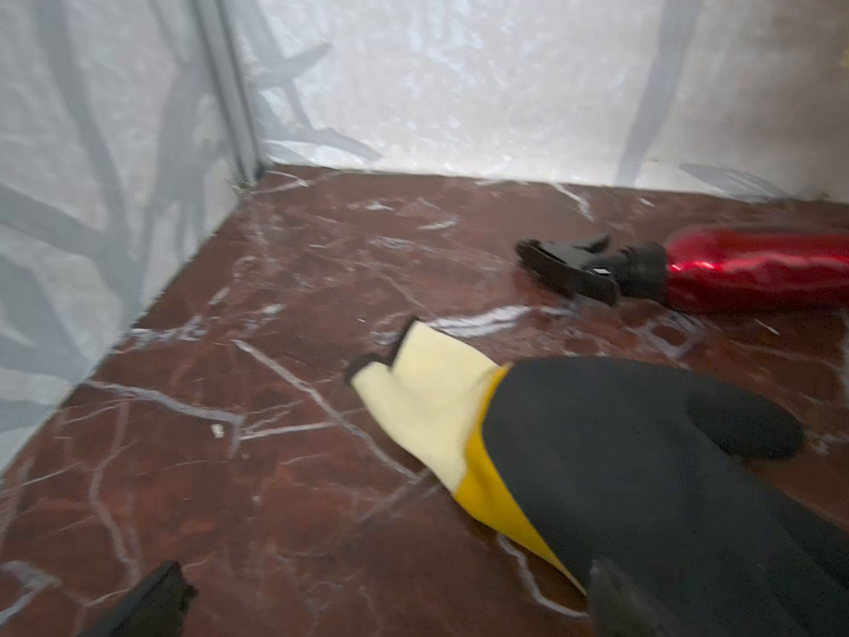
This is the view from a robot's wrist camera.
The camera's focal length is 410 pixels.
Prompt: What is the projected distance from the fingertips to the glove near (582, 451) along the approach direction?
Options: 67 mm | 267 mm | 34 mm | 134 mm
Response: 67 mm

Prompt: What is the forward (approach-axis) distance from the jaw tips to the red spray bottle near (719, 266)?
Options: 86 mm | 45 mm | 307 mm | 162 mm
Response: 162 mm

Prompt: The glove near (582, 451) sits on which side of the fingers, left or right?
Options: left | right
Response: right

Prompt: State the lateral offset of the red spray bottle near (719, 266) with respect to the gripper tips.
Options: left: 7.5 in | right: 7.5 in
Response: right: 7.5 in

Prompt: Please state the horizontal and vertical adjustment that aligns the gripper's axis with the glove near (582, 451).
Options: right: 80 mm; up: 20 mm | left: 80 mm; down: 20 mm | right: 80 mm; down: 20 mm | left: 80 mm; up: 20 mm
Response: right: 80 mm; down: 20 mm

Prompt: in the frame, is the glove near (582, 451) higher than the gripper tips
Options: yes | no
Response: yes

